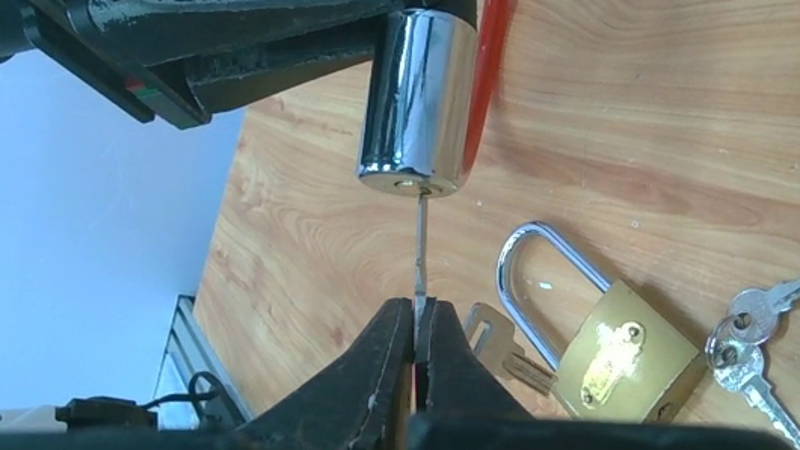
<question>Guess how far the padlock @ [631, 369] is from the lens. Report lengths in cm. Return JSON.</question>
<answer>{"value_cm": 23.4}</answer>
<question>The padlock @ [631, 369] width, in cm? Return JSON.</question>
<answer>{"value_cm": 4.6}</answer>
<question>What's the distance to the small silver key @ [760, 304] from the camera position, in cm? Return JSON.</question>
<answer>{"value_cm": 21.4}</answer>
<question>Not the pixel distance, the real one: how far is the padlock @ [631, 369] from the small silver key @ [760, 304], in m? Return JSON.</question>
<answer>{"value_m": 0.049}</answer>
